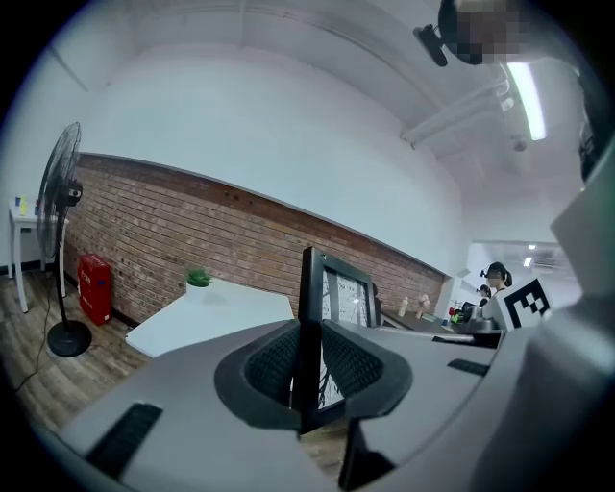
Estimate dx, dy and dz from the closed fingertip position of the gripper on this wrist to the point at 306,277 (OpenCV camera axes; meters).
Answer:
(-0.011, -0.028, 0.011)

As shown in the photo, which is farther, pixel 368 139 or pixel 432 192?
pixel 432 192

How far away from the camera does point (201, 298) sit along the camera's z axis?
57.0 cm

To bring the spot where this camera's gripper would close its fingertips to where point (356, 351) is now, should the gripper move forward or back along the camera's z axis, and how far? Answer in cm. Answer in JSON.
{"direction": "back", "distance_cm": 4.0}

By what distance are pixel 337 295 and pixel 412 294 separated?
2.113m

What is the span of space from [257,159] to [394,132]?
5.139 ft

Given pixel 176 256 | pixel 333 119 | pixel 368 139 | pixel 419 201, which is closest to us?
pixel 176 256

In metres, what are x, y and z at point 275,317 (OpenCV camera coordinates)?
(-0.187, 0.378, 0.728)

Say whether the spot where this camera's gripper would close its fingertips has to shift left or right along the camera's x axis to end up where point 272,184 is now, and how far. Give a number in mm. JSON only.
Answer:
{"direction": "left", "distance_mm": 267}

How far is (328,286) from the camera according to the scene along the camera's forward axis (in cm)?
12.7

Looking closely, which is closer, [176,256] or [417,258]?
[176,256]

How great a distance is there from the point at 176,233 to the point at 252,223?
0.598m

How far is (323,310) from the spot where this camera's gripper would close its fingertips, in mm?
8

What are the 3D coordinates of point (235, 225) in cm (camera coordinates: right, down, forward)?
(-54.7, -16.5, 100.2)

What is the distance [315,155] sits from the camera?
1.018 meters

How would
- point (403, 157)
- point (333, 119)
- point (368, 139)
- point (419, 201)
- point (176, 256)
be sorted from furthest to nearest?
point (419, 201), point (403, 157), point (368, 139), point (333, 119), point (176, 256)

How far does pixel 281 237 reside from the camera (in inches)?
43.65

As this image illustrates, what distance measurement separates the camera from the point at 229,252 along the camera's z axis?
99.4cm

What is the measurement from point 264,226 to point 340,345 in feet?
3.516

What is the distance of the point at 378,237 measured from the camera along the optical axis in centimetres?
124.0

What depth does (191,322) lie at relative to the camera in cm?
43.5

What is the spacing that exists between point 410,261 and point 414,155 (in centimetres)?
133.6

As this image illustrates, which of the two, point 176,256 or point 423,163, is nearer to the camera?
point 176,256

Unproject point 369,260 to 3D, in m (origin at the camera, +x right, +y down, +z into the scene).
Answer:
(0.590, 0.132, 1.382)

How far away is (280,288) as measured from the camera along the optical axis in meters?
1.121

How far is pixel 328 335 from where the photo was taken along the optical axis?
0.098 m

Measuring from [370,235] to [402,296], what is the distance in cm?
101.4
